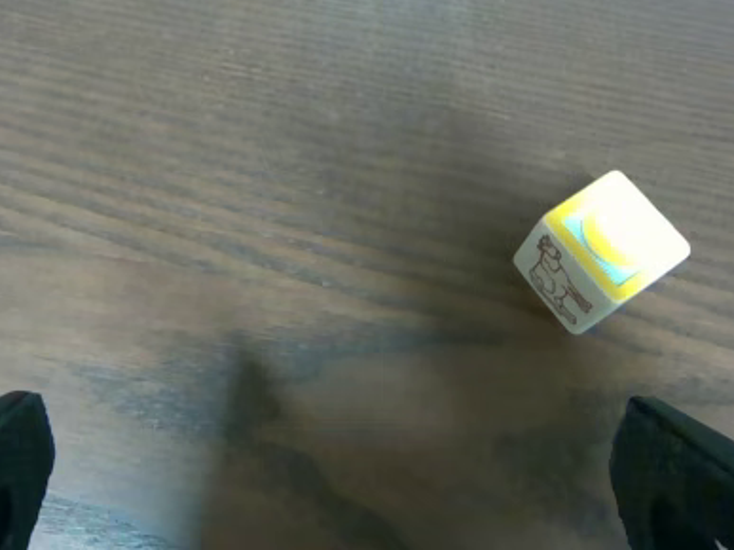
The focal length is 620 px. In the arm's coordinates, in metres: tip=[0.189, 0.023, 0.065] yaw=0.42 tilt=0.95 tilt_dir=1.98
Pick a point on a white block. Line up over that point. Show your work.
White block: at (602, 247)
Spot straight below the gripper: (315, 475)
Gap right in the image ≈ 0.074 m
Gap up in the image ≈ 0.053 m
Image right, in the arm's axes = (cos(yaw), sin(yaw)) = (cos(0.42), sin(0.42)) = (0.913, 0.408)
Image up, in the arm's axes = (-sin(yaw), cos(yaw)) = (-0.408, 0.913)
Move = gap right × image right + gap up × image up = 0.074 × (0.913, 0.408) + 0.053 × (-0.408, 0.913) = (0.046, 0.079) m
Target = tip + move = (0.189, 0.023) + (0.046, 0.079) = (0.235, 0.102) m
Distance to move = √(0.046² + 0.079²) = 0.091 m
Already lined up (within 0.02 m)? 0.091 ≥ 0.02, so no
